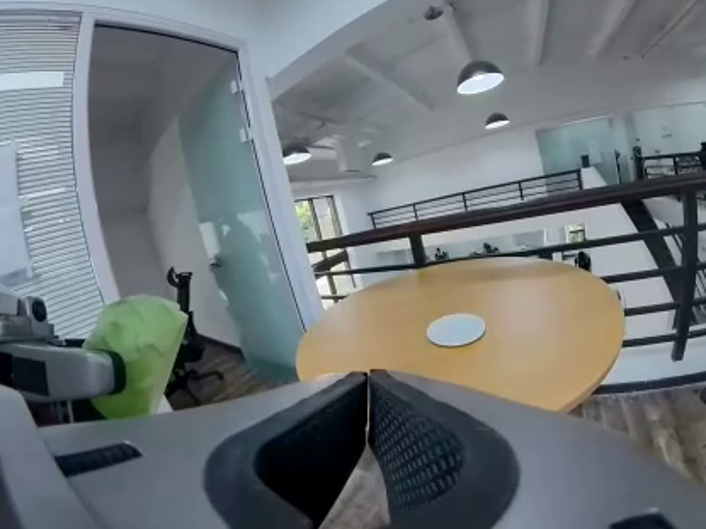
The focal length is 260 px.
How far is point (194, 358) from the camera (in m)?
1.820
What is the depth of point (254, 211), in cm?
154.0
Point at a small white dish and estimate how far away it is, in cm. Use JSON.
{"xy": [455, 330], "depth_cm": 64.2}
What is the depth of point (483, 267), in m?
1.079
